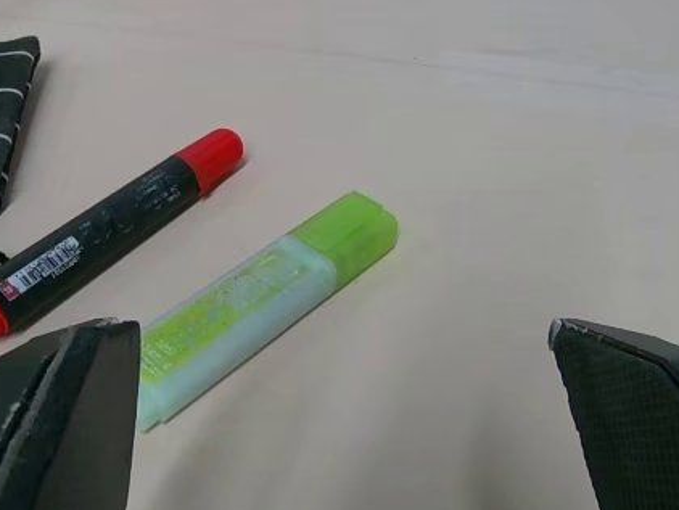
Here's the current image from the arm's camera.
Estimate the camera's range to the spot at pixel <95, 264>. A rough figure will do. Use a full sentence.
Seen from the camera, the spot at pixel <95, 264> lies at a depth of 20 cm.

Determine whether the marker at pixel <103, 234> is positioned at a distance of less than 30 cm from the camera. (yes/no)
Yes

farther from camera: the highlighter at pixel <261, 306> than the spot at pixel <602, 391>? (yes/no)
Yes

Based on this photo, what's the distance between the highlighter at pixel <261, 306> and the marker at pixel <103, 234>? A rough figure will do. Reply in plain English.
Straight-line distance, the highlighter at pixel <261, 306> to the marker at pixel <103, 234>: 6 cm.

